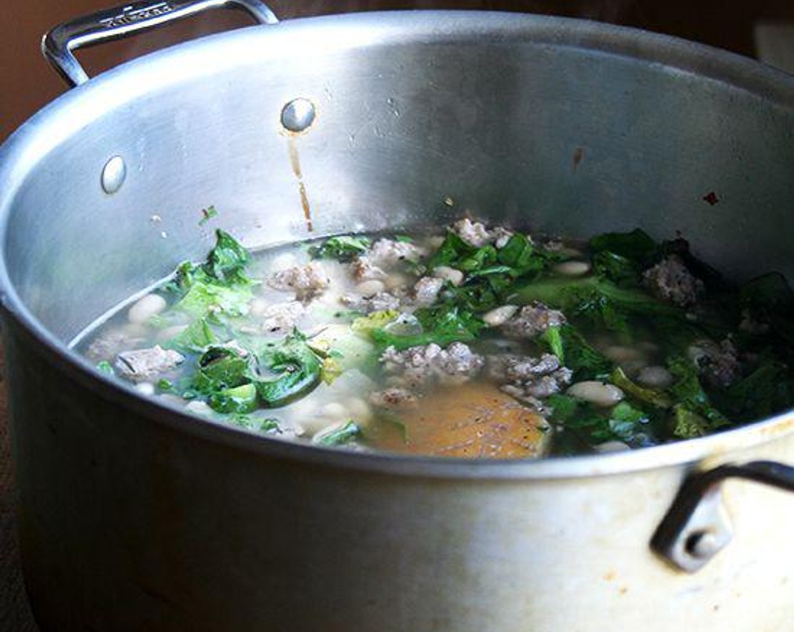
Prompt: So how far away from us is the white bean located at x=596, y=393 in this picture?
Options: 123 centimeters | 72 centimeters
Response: 72 centimeters

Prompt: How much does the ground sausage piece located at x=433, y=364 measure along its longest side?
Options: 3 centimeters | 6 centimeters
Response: 3 centimeters

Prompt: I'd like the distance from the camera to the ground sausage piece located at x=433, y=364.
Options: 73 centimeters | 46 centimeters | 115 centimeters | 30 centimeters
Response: 73 centimeters

